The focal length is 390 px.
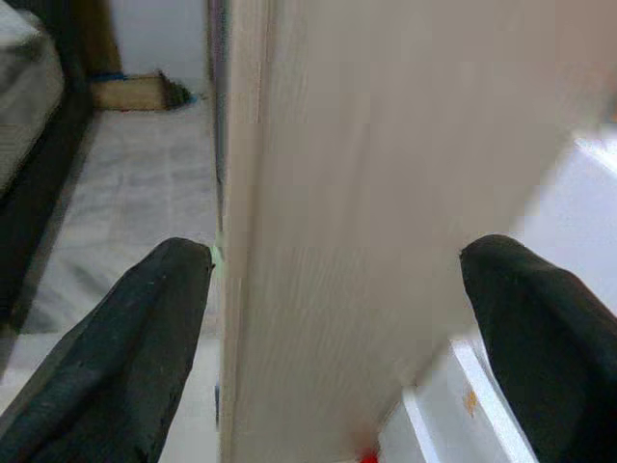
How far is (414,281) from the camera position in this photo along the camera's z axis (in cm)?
34.4

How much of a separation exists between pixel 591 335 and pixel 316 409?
483 millimetres

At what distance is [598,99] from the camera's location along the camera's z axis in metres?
0.25

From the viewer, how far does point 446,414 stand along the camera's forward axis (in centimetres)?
44.9

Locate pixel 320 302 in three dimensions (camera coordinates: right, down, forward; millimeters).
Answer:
(9, 65, 337)

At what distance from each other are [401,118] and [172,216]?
0.96 m

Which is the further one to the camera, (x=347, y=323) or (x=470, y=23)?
(x=347, y=323)

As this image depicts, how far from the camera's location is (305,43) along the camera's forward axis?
0.19 metres

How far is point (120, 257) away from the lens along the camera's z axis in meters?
0.95

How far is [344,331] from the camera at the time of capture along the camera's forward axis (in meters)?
0.38

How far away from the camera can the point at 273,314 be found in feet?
1.10

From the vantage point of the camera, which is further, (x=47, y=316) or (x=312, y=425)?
(x=47, y=316)

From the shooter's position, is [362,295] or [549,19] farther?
[362,295]

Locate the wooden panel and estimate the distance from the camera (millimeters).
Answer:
(367, 221), 280 millimeters

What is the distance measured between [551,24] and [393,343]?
0.31m

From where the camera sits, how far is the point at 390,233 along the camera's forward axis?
0.968 feet

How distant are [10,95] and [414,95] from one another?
101.5cm

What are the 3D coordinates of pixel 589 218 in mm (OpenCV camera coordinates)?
(190, -6, 264)
